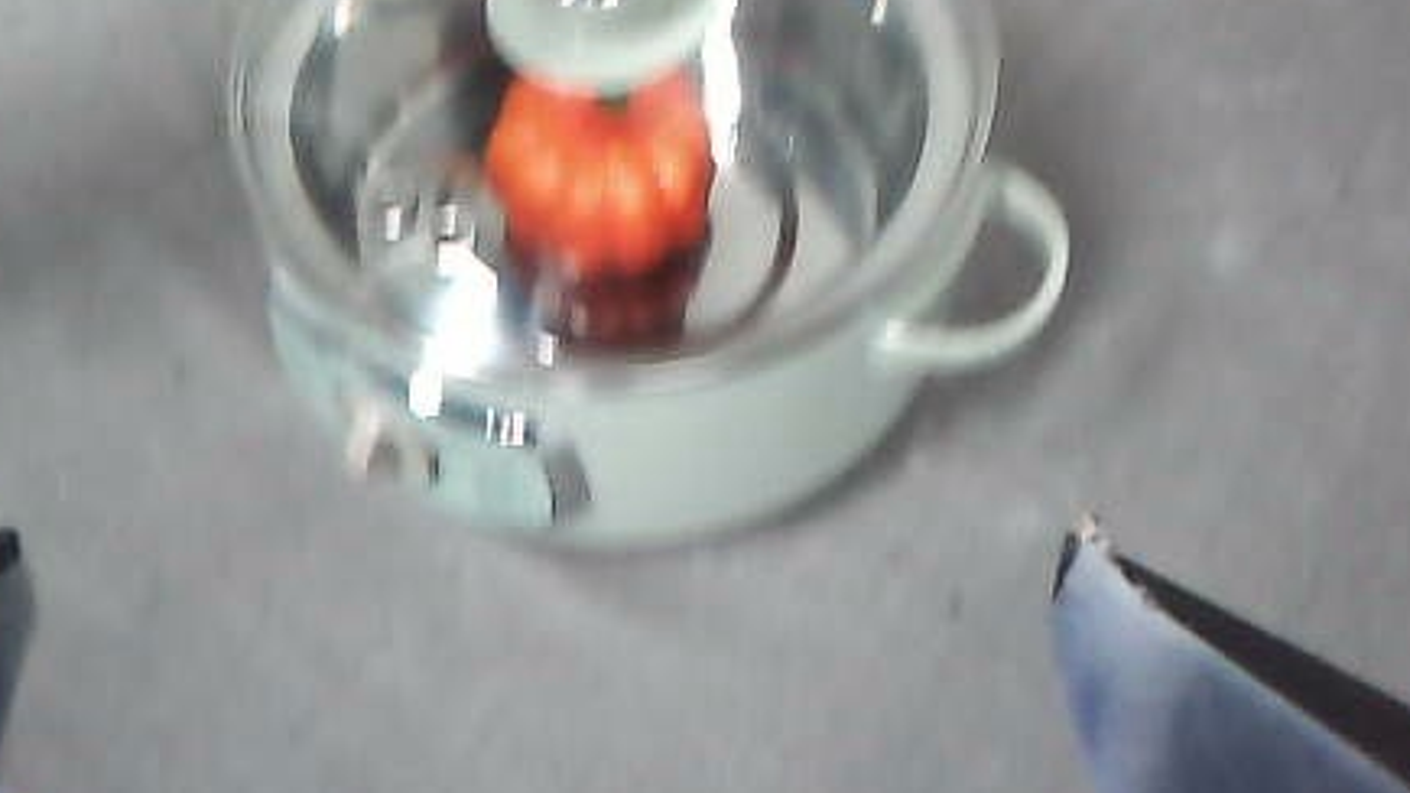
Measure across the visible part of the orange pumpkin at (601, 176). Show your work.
Real span ~ 7.7 cm
Endpoints: (489, 181), (713, 172)
Apparent span = sqrt((713 - 489)**2 + (181 - 172)**2) = 224 px
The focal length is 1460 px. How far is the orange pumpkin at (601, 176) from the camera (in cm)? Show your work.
Distance = focal length * real span / apparent span = 1460 * 7.7 / 224 = 50.2 cm
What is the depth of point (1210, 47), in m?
0.61
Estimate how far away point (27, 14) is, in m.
0.68
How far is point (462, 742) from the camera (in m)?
0.49
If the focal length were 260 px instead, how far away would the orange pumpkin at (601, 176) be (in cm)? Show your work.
Distance = focal length * real span / apparent span = 260 * 7.7 / 224 = 8.9 cm
